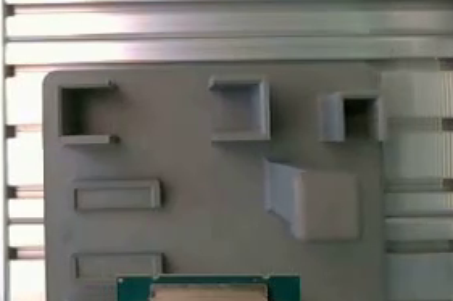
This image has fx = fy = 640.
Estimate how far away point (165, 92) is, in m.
0.411
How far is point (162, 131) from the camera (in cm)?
41.0
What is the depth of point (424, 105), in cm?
41.6
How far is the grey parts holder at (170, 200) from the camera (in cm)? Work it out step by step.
Actual size ≈ 21.6 cm
Opposite edges: (46, 230), (383, 221)
Size in the image = √((383 − 46)² + (230 − 221)²) = 337 px
Distance = focal length × actual size / size in the image = 640 × 21.6 / 337 = 41.0 cm
